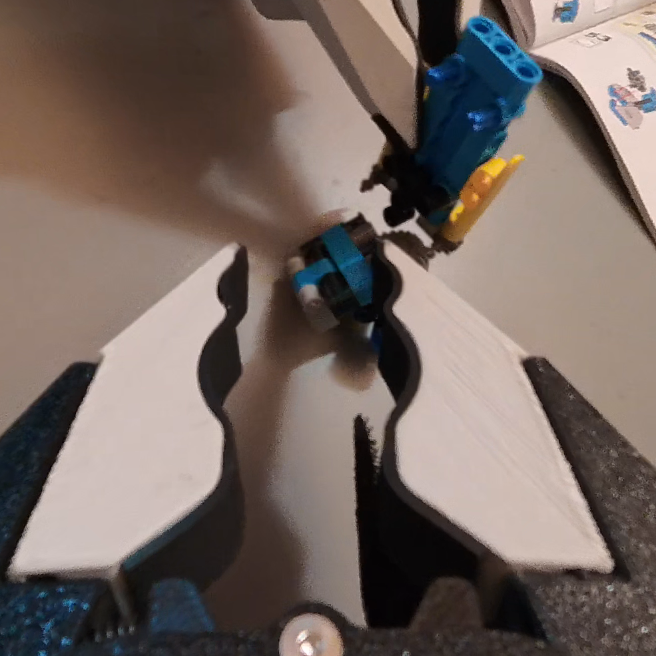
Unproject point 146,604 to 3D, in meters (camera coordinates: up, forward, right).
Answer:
(-0.034, 0.067, -0.022)

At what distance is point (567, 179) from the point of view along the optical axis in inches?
9.58

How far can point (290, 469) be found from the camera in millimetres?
166

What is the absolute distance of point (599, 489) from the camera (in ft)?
0.24

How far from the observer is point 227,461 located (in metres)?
0.08

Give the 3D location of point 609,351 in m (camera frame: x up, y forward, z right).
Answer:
(-0.009, 0.224, 0.116)

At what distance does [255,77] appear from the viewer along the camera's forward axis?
200 millimetres

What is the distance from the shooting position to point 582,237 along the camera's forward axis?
0.24m

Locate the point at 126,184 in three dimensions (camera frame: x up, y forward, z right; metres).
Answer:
(0.047, 0.172, -0.066)

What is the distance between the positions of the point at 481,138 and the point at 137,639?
128 millimetres

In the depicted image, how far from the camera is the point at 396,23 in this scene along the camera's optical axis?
12.9 centimetres

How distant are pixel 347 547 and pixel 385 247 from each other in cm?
9.4

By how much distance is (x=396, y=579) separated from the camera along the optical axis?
0.553 ft

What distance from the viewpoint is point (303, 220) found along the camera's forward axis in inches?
7.50
